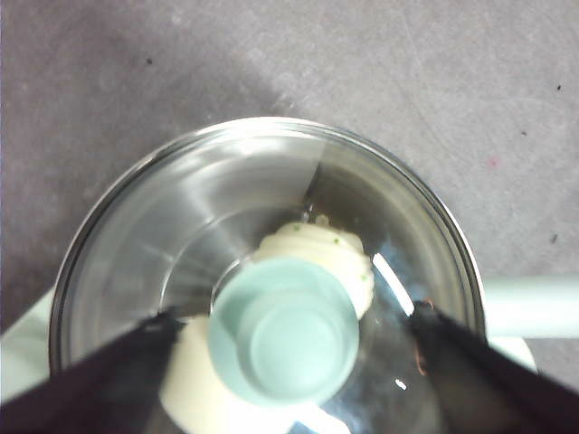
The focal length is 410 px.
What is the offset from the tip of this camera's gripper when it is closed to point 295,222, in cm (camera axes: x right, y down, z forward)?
(-0.1, -2.7, 6.5)

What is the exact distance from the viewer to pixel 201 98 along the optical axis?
30.1cm

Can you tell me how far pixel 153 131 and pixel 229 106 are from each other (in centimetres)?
5.7

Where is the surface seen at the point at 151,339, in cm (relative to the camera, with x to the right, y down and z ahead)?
(-3.6, 3.0, 10.2)

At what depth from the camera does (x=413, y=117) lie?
32.1 cm

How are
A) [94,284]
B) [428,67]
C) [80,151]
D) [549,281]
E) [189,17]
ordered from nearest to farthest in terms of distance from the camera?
[94,284], [549,281], [80,151], [189,17], [428,67]

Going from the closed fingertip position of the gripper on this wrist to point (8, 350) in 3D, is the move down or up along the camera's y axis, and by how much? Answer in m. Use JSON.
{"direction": "down", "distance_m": 0.032}

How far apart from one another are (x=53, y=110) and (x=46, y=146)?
0.03 m

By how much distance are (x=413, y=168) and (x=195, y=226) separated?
0.20m

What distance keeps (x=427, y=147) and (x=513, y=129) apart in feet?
0.24

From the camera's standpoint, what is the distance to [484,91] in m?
0.33

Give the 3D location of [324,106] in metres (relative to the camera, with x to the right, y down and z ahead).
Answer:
(0.021, -0.085, 0.313)

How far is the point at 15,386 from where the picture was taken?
185 millimetres

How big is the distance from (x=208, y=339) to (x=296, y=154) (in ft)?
0.25

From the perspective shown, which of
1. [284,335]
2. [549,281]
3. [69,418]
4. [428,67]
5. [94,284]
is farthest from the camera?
[428,67]

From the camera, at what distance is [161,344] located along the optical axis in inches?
4.24

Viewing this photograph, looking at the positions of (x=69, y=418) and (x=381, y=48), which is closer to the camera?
(x=69, y=418)

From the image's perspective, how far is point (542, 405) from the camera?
0.07m

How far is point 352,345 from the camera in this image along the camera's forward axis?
124 millimetres

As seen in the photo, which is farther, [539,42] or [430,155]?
[539,42]

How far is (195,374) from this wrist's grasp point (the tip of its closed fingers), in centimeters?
6.3

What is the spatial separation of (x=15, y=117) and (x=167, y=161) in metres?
0.20

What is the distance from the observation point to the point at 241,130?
0.15 m

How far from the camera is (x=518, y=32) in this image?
0.34 m

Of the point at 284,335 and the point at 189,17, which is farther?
the point at 189,17

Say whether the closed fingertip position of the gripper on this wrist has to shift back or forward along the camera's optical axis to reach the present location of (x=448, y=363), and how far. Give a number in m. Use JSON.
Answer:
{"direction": "back", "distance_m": 0.026}

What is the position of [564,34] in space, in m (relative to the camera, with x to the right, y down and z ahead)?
(0.226, -0.154, 0.346)
